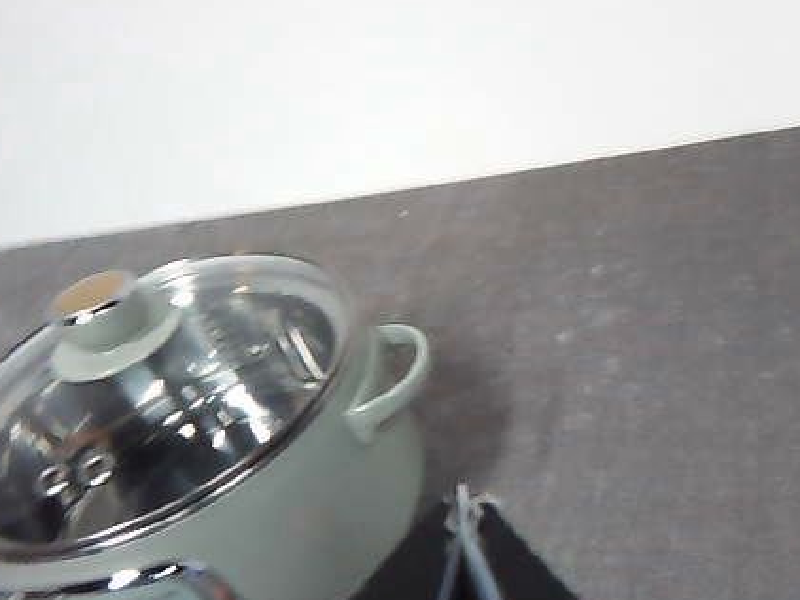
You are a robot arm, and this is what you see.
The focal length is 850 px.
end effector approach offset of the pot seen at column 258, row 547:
22 cm
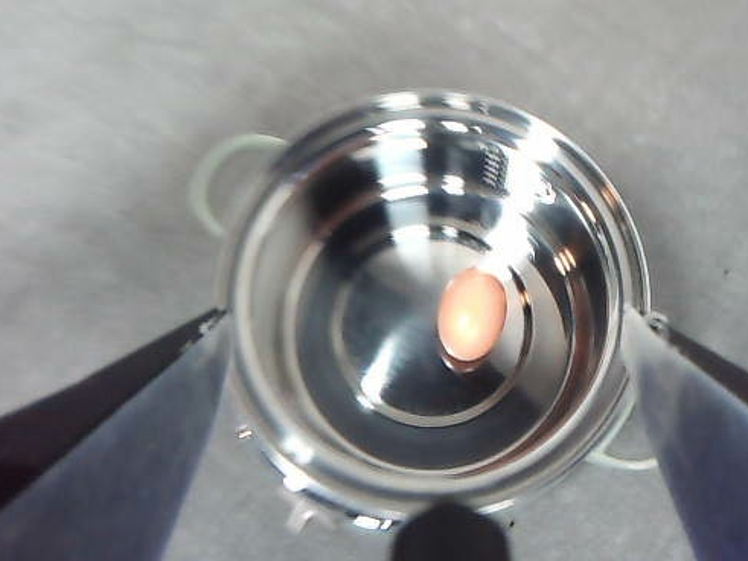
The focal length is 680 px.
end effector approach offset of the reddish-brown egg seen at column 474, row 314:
24 cm
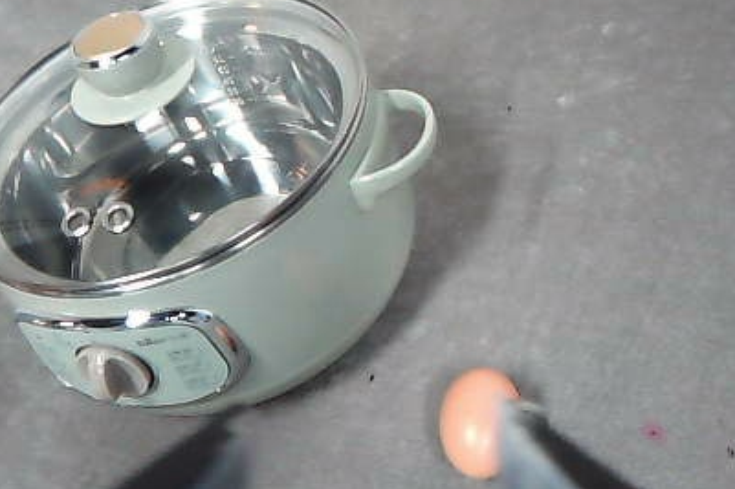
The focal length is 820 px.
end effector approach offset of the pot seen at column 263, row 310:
26 cm
